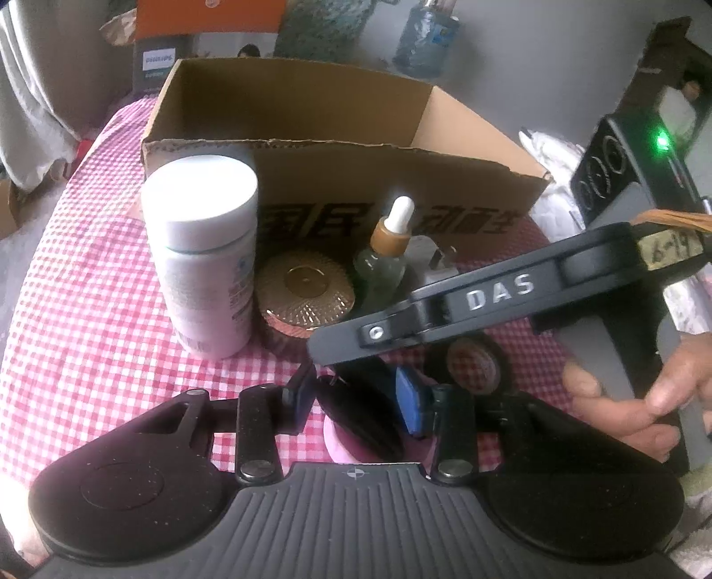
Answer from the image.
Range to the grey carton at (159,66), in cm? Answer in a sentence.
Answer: The distance between the lens and the grey carton at (159,66) is 62.3 centimeters.
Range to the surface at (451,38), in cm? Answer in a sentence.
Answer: The distance between the lens and the surface at (451,38) is 115.4 centimeters.
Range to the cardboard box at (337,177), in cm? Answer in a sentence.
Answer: The distance between the lens and the cardboard box at (337,177) is 16.7 centimeters.
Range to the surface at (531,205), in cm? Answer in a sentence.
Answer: The distance between the lens and the surface at (531,205) is 25.0 centimeters.
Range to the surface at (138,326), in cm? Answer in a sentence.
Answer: The distance between the lens and the surface at (138,326) is 16.8 centimeters.
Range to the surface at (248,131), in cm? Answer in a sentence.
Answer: The distance between the lens and the surface at (248,131) is 30.8 centimeters.
